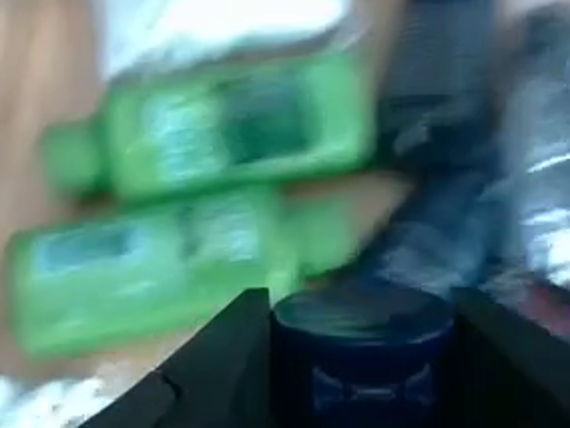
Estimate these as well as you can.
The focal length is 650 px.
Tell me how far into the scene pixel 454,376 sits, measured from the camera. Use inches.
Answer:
4 in
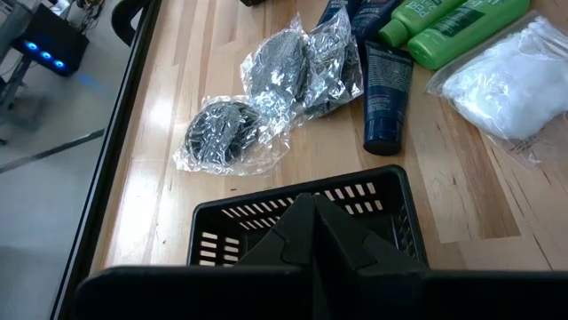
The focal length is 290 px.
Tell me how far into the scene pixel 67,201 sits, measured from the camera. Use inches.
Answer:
81 in
